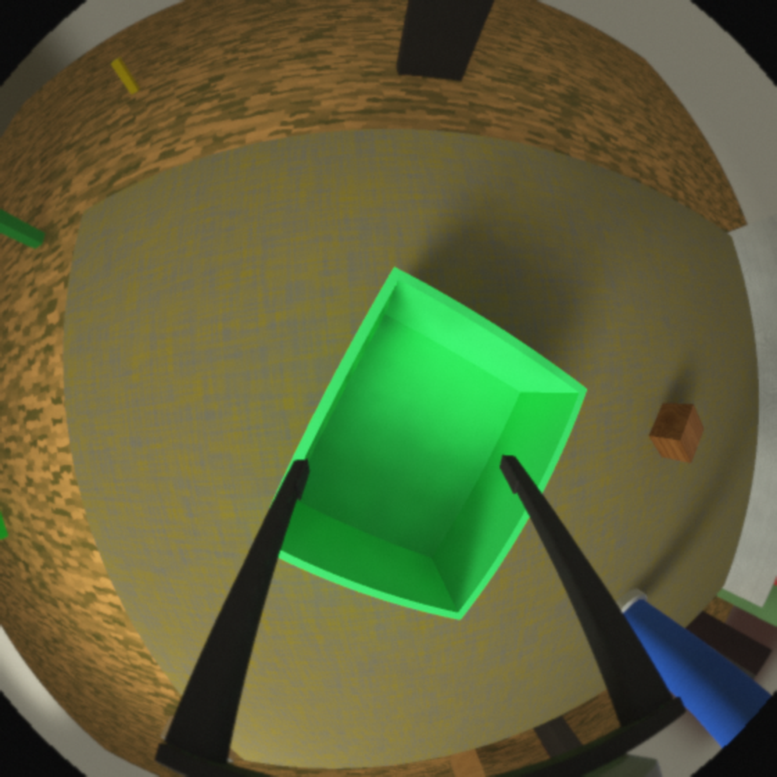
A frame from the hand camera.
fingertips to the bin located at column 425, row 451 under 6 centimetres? Nope.
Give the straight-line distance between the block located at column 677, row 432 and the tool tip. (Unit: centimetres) About 34.7 centimetres.
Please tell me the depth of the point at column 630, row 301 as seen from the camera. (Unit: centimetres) About 28.1 centimetres.
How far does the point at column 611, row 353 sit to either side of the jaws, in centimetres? Right: 24.1 centimetres.
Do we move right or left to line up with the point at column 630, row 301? Right.
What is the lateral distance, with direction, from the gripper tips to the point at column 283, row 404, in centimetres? Left: 9.2 centimetres.
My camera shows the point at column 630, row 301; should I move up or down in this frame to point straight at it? Up.
